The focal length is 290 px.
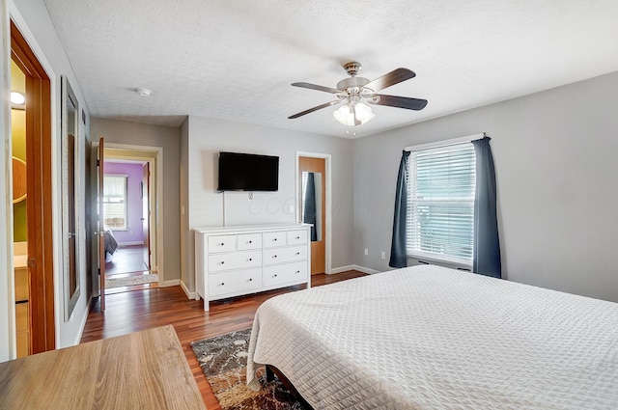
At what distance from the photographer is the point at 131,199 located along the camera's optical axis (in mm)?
8195

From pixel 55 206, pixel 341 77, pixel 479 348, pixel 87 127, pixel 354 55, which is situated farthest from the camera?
pixel 87 127

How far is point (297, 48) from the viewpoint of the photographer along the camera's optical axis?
80.9 inches

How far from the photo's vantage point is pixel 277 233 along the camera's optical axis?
380 centimetres

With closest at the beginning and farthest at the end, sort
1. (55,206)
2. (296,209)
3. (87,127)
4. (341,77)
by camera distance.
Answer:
1. (55,206)
2. (341,77)
3. (87,127)
4. (296,209)

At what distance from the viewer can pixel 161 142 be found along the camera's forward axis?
4148 mm

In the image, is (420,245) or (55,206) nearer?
(55,206)

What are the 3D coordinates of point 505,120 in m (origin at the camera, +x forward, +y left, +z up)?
(3.12, -2.13, 0.92)

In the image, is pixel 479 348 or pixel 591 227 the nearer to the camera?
pixel 479 348

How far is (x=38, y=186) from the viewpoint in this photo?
1.64 metres

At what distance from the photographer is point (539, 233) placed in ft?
9.47

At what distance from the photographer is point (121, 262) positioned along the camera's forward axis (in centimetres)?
586

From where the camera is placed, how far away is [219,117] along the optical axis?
12.3 feet

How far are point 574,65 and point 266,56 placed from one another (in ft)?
8.01

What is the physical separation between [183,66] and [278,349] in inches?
88.1

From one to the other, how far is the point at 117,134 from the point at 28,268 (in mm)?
2744

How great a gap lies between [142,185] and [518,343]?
9.10m

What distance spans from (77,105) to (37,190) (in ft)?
4.45

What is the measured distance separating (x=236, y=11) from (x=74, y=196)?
6.77 feet

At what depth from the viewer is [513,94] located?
2.93m

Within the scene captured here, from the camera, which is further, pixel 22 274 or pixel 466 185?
pixel 466 185

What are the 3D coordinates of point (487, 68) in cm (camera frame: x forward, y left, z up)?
(236, -146, 112)

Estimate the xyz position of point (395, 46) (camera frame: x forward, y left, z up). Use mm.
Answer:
(2035, -611, 1120)
